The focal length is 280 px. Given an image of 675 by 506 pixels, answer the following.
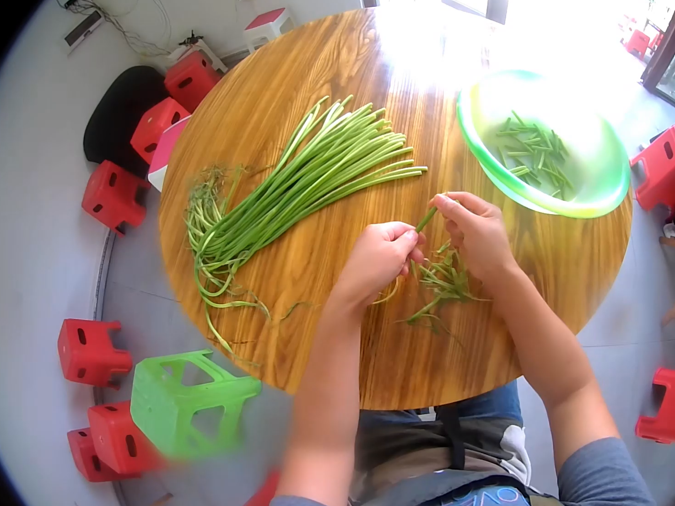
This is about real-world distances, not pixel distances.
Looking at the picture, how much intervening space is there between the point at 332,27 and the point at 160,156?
0.886 m

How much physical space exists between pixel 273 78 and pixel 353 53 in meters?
0.205

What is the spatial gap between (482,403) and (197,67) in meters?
2.196

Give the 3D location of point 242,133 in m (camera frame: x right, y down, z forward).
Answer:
(-0.215, -0.258, 0.548)

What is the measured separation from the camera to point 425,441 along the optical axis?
1.321 ft

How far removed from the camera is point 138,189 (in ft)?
4.698

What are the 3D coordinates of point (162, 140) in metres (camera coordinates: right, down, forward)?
(-0.843, -0.523, 1.055)

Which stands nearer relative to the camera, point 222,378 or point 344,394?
point 344,394

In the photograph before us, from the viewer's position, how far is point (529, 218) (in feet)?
1.137

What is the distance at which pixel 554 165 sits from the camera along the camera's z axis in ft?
1.166

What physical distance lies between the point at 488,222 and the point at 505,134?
24.6 cm

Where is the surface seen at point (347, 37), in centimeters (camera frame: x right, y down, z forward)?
(-0.1, -59.1, 60.4)

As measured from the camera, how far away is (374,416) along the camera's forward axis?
0.486m

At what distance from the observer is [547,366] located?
0.773 ft

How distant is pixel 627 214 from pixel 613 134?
15.4 centimetres

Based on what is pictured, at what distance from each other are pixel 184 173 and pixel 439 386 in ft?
2.133

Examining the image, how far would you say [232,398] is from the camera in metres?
0.885

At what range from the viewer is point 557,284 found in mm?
310

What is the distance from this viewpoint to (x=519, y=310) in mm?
263
